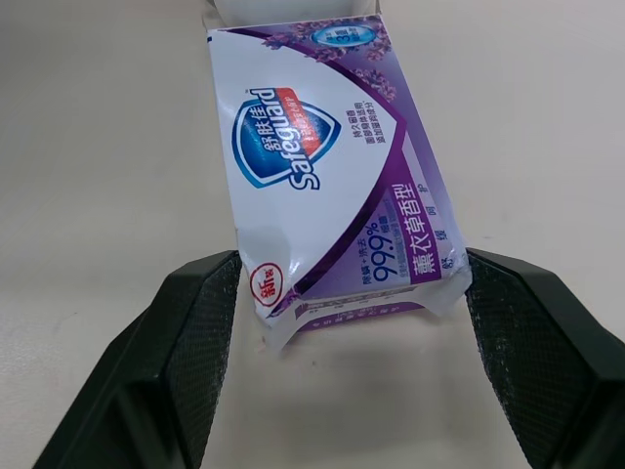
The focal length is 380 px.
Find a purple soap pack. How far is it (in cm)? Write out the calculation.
Pixel: (332, 166)
Endpoints: (228, 179), (426, 136)
Apparent span = sqrt((426 - 228)^2 + (179 - 136)^2) = 203 px
Real span ≈ 5.6 cm
Distance = focal length * real span / apparent span = 380 * 5.6 / 203 = 10.5 cm
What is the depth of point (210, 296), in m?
0.08
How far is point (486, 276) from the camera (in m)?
0.09
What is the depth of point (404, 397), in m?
0.10
